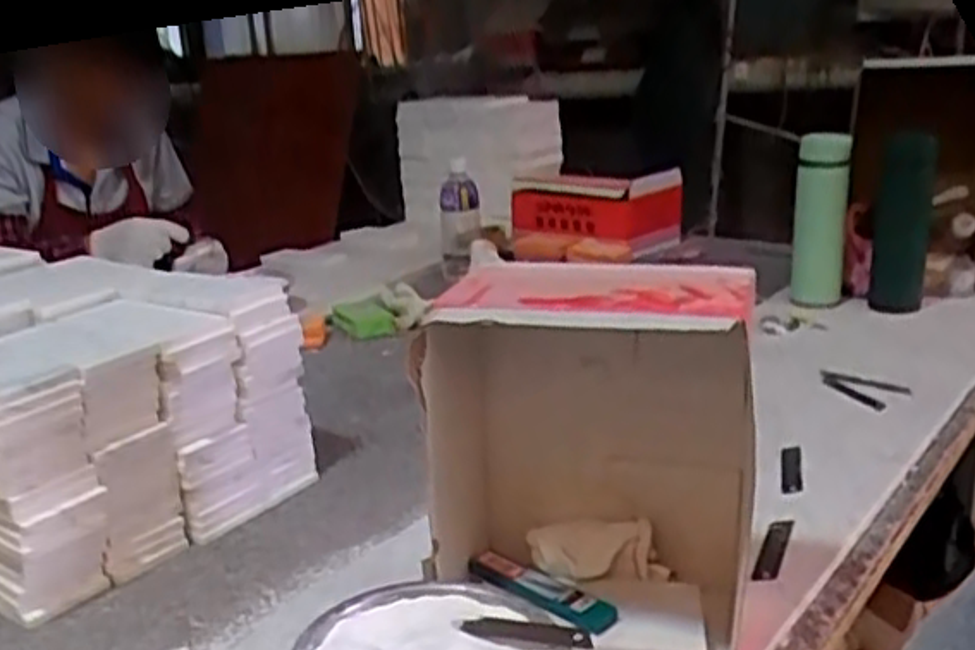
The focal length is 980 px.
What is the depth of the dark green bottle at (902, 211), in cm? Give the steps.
Edges: (910, 130), (892, 312)
Real span ≈ 25.0 cm
Span in pixels = sqrt((910 - 892)^2 + (312 - 130)^2) = 183 px
Distance from the camera = focal length * real span / span in pixels = 980 * 25.0 / 183 = 133.9 cm
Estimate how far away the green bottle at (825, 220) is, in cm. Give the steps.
Edges: (826, 131), (814, 307)
Real span ≈ 25.3 cm
Span in pixels = sqrt((826 - 814)^2 + (307 - 131)^2) = 176 px
Distance from the camera = focal length * real span / span in pixels = 980 * 25.3 / 176 = 140.9 cm
